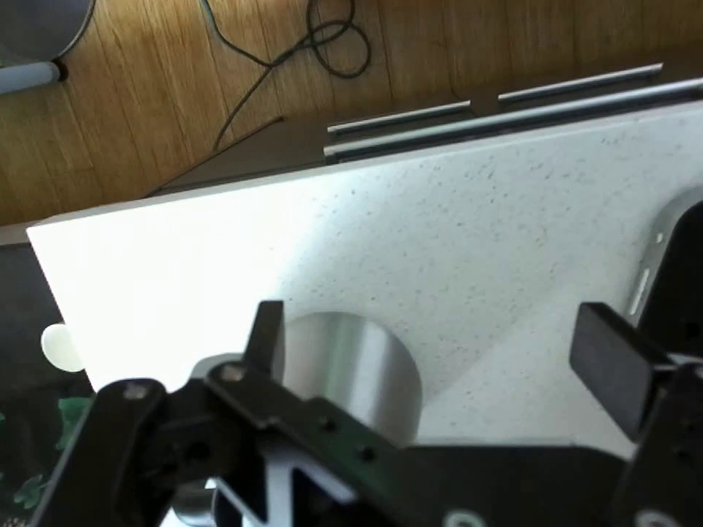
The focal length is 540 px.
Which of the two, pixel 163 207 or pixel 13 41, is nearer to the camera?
pixel 163 207

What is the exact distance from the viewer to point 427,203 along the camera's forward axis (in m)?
0.44

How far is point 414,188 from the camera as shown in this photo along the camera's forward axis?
0.44 meters

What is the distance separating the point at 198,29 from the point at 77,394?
34.49 inches

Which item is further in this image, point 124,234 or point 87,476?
point 124,234

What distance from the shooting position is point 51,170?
145.3 centimetres

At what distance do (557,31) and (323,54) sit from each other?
1.718 ft

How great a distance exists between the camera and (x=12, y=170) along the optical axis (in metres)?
1.47

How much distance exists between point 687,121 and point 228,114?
1.13 metres

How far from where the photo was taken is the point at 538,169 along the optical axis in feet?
1.39

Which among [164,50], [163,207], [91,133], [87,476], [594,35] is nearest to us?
[87,476]

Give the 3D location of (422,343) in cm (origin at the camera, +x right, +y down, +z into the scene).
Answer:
(6.4, 7.3, 49.2)

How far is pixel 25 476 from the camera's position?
903mm

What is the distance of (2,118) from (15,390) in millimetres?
793

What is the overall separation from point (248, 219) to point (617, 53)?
3.580ft

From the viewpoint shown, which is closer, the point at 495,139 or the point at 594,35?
the point at 495,139

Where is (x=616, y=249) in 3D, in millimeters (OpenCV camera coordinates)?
(211, -11, 441)

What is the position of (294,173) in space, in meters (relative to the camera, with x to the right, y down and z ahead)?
(-0.050, -0.078, 0.463)

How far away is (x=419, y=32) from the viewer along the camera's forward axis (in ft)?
4.06

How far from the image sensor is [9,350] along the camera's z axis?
1.02 m

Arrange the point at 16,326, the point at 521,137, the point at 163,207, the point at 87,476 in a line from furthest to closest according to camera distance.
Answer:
1. the point at 16,326
2. the point at 163,207
3. the point at 521,137
4. the point at 87,476

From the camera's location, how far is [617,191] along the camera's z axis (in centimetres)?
42.3

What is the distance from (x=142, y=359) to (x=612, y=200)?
0.45m
